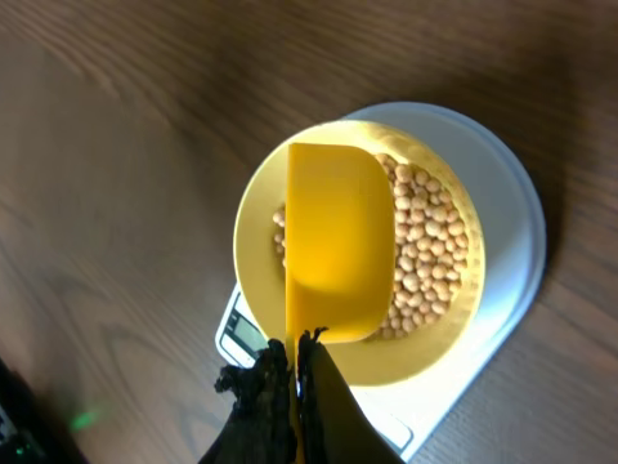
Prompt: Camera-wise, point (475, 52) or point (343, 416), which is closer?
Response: point (343, 416)

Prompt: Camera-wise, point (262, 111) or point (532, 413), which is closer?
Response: point (532, 413)

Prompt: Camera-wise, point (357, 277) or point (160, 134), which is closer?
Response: point (357, 277)

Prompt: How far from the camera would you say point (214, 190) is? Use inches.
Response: 12.8

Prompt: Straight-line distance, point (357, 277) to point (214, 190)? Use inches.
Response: 9.1

